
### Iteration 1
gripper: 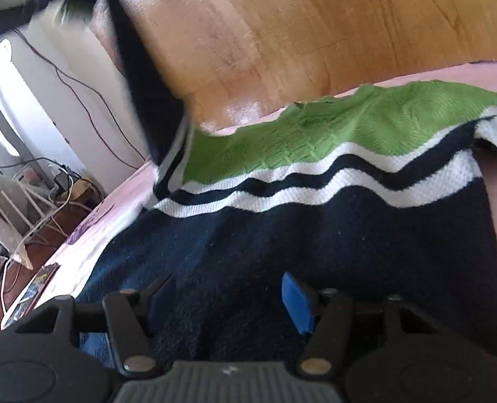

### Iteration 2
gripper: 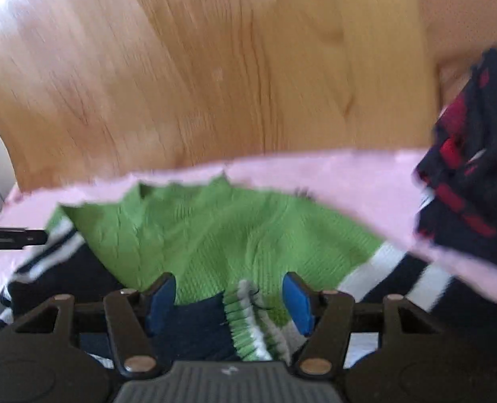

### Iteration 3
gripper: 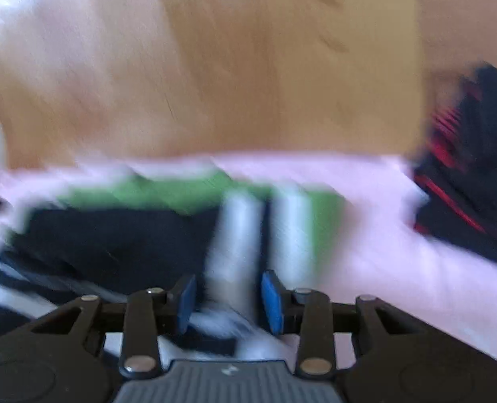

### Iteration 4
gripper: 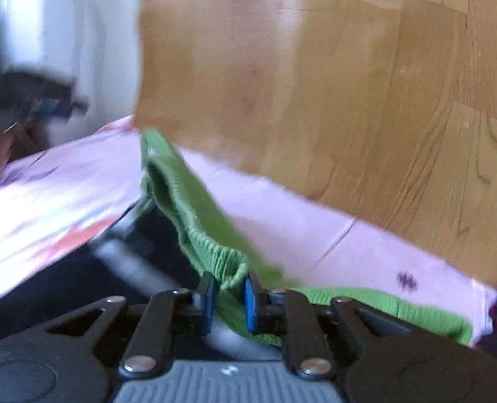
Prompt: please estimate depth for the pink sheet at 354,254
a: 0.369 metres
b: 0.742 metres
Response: a

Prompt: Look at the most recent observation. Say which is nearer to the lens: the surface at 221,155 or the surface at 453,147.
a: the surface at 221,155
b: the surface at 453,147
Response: b

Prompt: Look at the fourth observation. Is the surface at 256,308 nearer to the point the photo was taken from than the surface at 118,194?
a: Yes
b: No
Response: a

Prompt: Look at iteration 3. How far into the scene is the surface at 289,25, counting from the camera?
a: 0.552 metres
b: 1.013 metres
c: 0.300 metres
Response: c

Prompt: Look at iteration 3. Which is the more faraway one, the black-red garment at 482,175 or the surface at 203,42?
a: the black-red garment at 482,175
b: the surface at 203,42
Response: b

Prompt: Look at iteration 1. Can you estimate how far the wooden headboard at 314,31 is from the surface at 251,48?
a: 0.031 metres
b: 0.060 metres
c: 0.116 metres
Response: c

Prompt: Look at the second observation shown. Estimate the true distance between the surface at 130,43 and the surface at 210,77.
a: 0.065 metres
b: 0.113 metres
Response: b

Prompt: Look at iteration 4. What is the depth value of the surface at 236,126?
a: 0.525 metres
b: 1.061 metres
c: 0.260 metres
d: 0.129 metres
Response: a

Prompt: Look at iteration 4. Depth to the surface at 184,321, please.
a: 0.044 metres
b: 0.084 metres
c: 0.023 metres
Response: b

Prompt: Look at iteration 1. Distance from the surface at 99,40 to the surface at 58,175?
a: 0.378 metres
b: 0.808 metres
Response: a

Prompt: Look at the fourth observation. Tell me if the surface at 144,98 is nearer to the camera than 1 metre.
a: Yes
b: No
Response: a

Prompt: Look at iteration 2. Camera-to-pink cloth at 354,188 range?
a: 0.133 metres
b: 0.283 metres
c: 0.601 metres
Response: b

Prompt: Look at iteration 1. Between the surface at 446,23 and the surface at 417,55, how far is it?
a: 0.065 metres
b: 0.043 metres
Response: a

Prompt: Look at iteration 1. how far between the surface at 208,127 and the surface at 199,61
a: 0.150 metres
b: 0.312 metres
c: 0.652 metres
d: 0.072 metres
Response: a

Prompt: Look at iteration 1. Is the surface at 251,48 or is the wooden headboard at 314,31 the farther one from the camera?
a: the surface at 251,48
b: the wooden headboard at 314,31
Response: a

